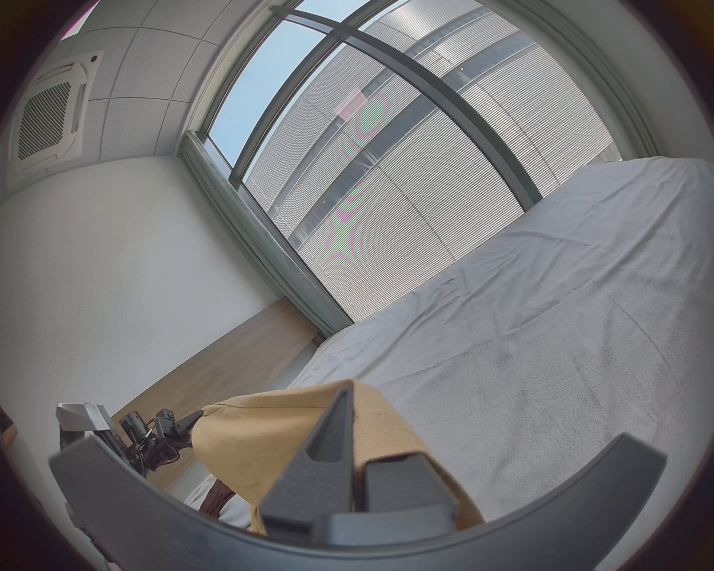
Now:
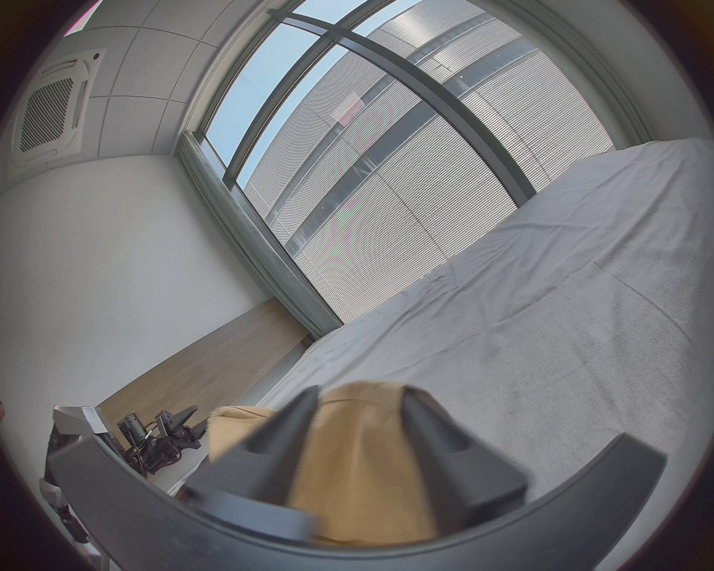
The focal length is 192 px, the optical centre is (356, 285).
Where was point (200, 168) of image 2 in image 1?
[205, 169]
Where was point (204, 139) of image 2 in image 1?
[208, 139]
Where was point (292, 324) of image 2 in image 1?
[303, 323]
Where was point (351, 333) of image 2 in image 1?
[365, 332]
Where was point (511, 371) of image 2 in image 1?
[520, 373]
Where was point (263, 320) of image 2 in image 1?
[276, 319]
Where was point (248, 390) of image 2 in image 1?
[264, 389]
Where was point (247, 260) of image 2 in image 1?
[257, 261]
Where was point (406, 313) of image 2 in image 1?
[420, 316]
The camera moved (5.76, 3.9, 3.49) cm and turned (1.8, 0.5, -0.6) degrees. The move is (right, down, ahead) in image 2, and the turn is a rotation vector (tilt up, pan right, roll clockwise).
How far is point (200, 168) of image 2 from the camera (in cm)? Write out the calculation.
Match in image 1: (205, 169)
Lens distortion: too large to triangulate
Depth by eye ≈ 124.4 cm
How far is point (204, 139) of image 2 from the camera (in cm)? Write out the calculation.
Match in image 1: (208, 139)
Lens distortion: too large to triangulate
Depth by eye ≈ 145.7 cm
